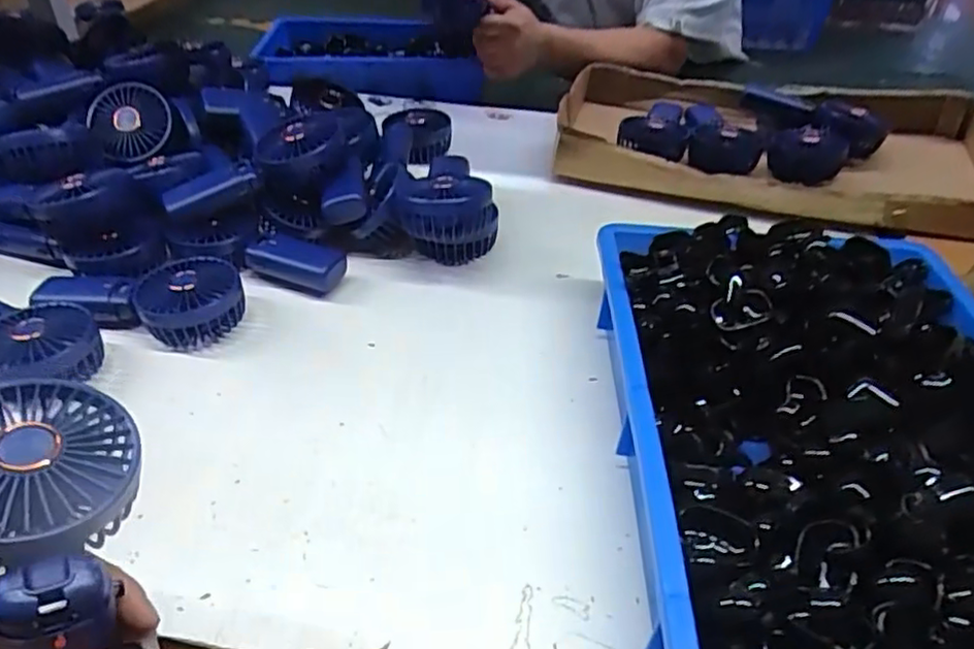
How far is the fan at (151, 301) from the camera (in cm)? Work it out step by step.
Endpoints: (32, 305), (239, 276)
Physical size ~ 18.0 cm
Size in the image = sqrt((239 - 32)**2 + (305 - 276)**2) = 209 px
Focal length ~ 670 px
Distance = focal length * physical size / size in the image = 670 * 18.0 / 209 = 57.7 cm
